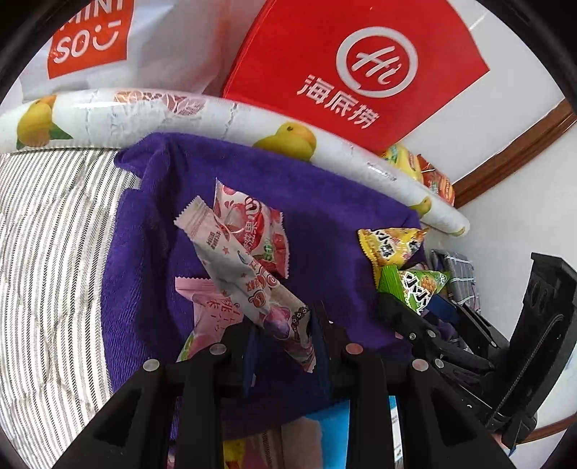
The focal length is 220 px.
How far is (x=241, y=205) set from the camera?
160mm

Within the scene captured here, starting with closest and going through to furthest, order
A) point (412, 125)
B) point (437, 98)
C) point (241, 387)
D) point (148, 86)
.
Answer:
point (241, 387) < point (148, 86) < point (437, 98) < point (412, 125)

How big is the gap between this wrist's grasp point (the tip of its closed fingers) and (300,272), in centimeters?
6.7

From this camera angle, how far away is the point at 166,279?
13.1 cm

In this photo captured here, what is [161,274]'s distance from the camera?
125mm

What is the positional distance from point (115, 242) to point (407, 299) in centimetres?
19.7

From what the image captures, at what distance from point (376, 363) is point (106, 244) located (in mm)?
180

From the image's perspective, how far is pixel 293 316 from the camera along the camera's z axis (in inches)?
4.15

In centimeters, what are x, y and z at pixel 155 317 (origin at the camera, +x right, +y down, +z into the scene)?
(-7.3, 3.8, 10.7)

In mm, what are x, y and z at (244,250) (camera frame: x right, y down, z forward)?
(-18, 0, 96)

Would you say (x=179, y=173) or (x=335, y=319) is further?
(x=335, y=319)

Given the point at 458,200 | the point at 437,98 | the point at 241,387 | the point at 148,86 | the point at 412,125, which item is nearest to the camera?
the point at 241,387

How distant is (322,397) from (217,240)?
0.123 metres

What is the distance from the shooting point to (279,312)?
3.94 inches

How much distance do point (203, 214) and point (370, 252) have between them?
8.05 inches

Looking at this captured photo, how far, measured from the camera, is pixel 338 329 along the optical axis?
0.302ft

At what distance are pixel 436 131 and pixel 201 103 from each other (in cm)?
47.1

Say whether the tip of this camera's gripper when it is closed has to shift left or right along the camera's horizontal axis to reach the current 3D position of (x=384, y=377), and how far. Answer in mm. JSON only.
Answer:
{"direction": "right", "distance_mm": 33}

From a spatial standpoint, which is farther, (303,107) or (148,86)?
(303,107)

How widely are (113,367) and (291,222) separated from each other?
0.605ft

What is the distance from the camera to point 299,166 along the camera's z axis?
0.648 feet

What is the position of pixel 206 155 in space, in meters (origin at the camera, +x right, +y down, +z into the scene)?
(-0.063, -0.076, 0.159)

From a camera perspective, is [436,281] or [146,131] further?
[436,281]

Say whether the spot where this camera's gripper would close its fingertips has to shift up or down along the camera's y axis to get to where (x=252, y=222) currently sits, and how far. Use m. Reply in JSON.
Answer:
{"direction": "up", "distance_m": 0.056}

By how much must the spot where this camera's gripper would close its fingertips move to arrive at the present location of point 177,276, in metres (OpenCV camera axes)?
(-0.073, -0.017, 0.008)

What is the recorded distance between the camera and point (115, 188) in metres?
0.140

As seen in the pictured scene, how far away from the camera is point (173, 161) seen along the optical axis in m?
0.141
